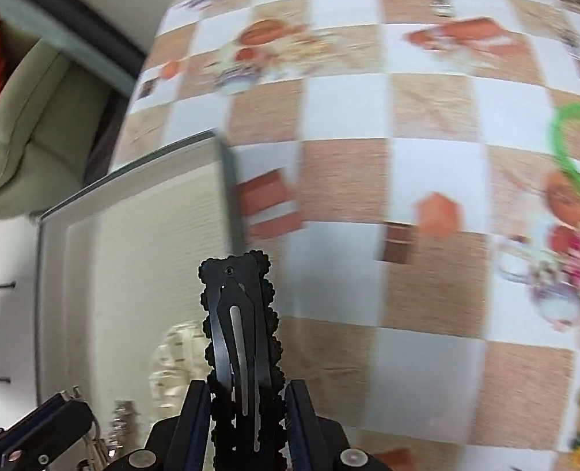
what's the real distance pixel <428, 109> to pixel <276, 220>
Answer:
5.5 inches
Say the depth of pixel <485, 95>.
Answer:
8.8 inches
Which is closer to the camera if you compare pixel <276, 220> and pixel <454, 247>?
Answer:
pixel <454, 247>
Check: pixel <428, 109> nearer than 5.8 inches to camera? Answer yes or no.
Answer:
no
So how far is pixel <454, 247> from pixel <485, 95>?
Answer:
4.9 inches
